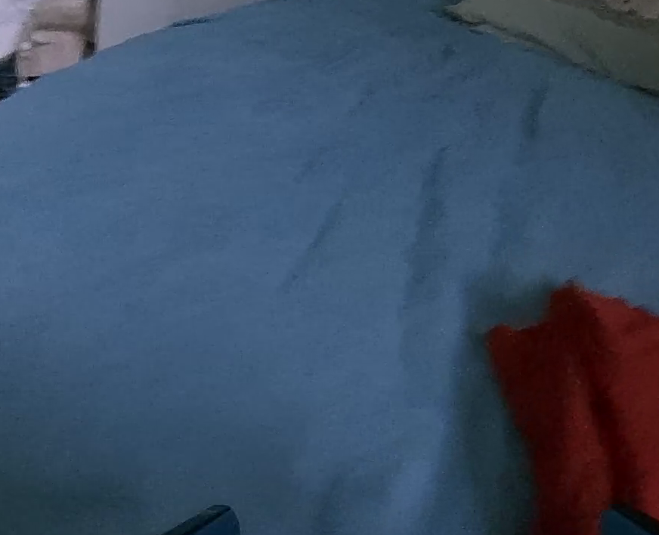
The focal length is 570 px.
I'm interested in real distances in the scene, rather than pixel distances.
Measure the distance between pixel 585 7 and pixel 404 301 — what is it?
3.847 feet

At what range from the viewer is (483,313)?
1.052 ft

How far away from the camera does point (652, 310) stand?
1.181ft

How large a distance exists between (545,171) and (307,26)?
44.1cm

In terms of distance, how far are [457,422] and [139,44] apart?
1.854 feet

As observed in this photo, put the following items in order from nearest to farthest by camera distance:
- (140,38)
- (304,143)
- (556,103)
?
(304,143) < (140,38) < (556,103)

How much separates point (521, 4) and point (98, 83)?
37.71 inches

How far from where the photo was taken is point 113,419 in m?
0.224

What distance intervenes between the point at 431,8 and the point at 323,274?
1.034 metres

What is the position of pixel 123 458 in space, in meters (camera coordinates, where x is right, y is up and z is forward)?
(-0.086, -0.073, 0.210)

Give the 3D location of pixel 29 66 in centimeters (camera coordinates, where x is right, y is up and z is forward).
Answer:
(-55.0, 38.7, 87.8)

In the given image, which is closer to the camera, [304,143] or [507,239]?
[507,239]

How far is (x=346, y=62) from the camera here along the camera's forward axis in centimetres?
67.2

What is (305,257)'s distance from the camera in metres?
0.337

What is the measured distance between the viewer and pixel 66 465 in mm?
201

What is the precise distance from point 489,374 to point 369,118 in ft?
1.086

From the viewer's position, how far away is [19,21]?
2.895 feet

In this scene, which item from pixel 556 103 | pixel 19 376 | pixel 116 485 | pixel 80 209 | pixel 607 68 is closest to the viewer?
pixel 116 485

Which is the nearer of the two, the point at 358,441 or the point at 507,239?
the point at 358,441

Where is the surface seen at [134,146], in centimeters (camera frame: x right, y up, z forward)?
(-15.3, 9.8, 41.6)

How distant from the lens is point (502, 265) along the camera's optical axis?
0.367m

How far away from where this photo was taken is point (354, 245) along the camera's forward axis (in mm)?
355

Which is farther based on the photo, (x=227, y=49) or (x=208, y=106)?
(x=227, y=49)
